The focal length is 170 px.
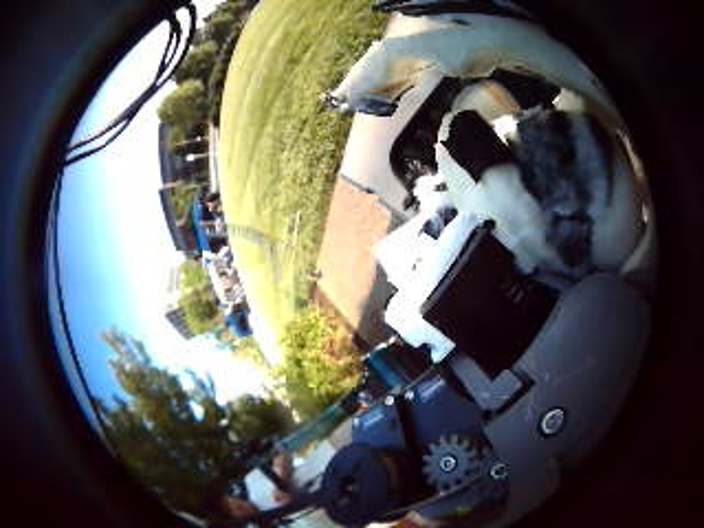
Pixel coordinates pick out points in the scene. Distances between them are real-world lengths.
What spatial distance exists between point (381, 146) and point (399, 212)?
0.183m

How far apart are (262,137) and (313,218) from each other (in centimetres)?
184.4

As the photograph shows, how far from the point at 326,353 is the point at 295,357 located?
37.0cm

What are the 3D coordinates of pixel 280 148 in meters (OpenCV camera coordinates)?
(-0.896, -1.401, 1.772)

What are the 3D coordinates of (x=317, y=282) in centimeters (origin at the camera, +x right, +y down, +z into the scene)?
(-43.2, 30.1, 212.1)

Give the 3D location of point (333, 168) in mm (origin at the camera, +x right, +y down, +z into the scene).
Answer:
(-151, -753, 1277)

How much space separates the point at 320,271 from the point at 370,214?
3.518ft

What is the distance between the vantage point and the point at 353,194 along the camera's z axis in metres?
1.234

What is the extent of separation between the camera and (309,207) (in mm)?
1708

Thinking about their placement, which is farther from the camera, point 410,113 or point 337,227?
point 337,227

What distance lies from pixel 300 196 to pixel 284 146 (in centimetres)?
69.7

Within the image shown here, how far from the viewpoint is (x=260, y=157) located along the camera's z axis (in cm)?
230.7

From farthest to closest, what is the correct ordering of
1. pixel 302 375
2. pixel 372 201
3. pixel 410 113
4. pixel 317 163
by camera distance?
1. pixel 302 375
2. pixel 317 163
3. pixel 372 201
4. pixel 410 113

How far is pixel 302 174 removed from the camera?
5.290 ft

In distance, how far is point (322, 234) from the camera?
1.699 meters

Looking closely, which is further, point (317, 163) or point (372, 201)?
point (317, 163)

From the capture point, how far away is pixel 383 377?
0.380 meters

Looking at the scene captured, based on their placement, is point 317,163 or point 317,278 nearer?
point 317,163

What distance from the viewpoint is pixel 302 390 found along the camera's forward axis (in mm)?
1578

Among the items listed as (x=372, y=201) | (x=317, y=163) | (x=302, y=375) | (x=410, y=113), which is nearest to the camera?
(x=410, y=113)

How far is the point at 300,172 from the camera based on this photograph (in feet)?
5.352

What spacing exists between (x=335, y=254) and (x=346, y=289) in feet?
1.255

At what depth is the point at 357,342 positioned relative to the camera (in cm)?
190.4
